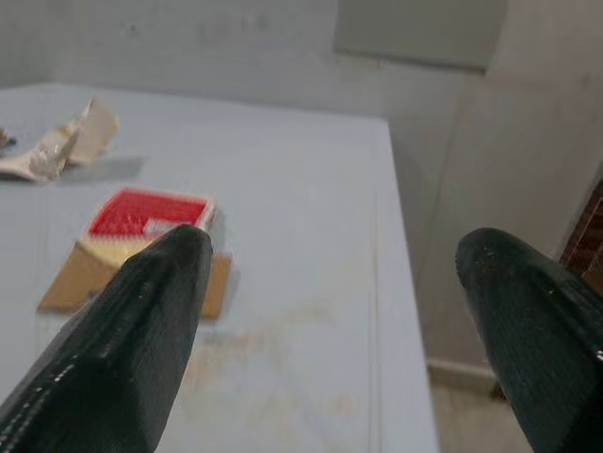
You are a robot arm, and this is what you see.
Q1. Camera-to-surface at [289, 366] range (centimeters)? Round it. Number only.
A1. 22

Q2. How far off is the surface at [78, 58] from the surface at [335, 242] (centimeters)? Round it. Number only.
A2. 86

Q3. Estimate how far from the lens the surface at [268, 216] is. Measure in centimeters. Round it. Number only.
A3. 37

Q4. For this image, determine the depth of the surface at [335, 242]. Measure in centimeters. Round it. Number only.
A4. 34

